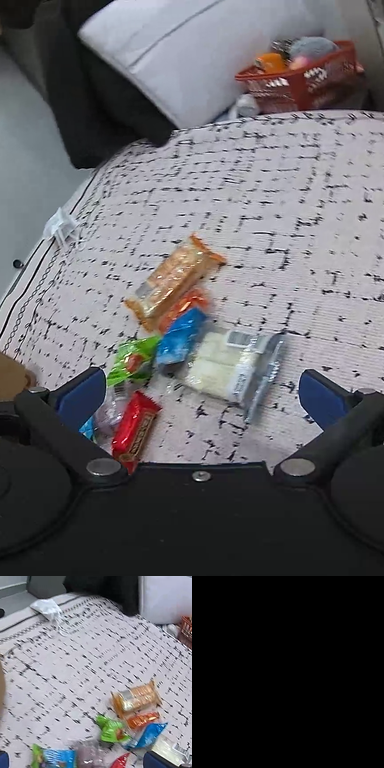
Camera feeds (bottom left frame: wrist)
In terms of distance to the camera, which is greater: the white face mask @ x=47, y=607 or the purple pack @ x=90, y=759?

The white face mask.

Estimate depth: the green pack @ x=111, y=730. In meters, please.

0.269 meters.

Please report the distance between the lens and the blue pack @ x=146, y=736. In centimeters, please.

27.4 centimeters.

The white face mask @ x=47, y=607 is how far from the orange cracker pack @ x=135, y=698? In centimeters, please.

27.6 centimeters.

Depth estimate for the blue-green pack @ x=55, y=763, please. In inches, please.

8.6 inches.

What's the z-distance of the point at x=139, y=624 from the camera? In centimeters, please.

52.5 centimeters.

